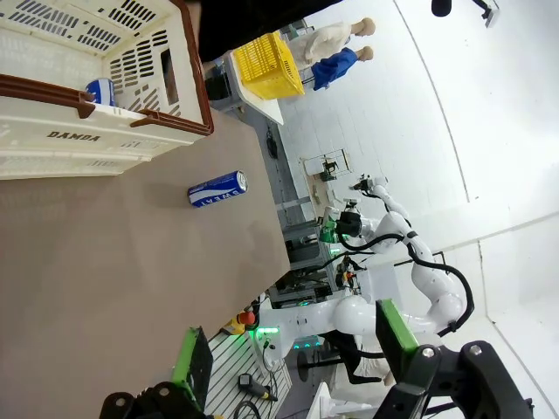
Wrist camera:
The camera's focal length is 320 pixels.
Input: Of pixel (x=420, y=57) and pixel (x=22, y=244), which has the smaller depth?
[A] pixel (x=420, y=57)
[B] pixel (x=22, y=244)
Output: [B]
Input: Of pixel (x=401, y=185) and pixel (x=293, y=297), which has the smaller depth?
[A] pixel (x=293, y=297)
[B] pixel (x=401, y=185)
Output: [A]
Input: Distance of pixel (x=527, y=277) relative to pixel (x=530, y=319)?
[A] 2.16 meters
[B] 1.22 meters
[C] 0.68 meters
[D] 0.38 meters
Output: [C]
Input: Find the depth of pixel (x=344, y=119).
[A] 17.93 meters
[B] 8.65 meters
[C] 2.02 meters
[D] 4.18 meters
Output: [D]
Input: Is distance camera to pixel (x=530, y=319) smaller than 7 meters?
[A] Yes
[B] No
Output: [A]
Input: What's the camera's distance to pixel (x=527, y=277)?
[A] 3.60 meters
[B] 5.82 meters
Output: [A]
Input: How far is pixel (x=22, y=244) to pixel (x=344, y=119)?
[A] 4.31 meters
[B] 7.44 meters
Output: [A]
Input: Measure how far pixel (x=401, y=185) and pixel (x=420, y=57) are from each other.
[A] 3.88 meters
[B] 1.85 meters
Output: [B]
